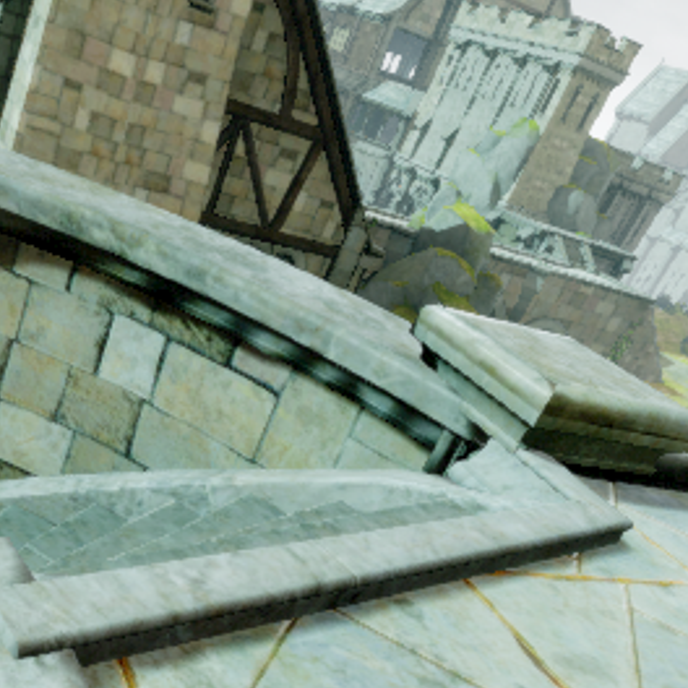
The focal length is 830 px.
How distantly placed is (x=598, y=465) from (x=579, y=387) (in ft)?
1.47

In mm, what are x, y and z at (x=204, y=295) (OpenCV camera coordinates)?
(-750, -242, 4474)

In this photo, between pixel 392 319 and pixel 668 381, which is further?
pixel 668 381

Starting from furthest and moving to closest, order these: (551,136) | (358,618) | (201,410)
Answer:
1. (551,136)
2. (201,410)
3. (358,618)

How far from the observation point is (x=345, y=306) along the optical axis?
15.4 ft

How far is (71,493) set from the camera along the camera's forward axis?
449cm

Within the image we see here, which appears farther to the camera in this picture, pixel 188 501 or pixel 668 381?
pixel 668 381

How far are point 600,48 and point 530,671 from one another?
6165cm

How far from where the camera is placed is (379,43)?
2843 inches

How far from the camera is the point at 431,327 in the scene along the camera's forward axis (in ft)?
13.5

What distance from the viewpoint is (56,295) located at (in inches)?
186

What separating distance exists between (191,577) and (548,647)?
1.13 metres

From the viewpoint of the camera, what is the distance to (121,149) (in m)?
16.1

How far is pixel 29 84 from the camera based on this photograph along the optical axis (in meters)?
14.9

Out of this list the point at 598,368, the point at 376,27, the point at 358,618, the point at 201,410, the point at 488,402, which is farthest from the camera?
the point at 376,27

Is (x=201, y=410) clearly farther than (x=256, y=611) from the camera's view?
Yes

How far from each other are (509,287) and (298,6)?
32.4 meters

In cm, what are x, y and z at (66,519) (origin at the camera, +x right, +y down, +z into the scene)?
(-147, 93, 420)

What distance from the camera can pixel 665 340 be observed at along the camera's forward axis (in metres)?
72.0

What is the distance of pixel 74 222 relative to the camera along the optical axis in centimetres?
451

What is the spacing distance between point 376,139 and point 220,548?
71680 millimetres

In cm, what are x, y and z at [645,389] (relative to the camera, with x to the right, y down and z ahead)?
(128, 25, 414)

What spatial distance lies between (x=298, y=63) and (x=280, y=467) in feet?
54.3
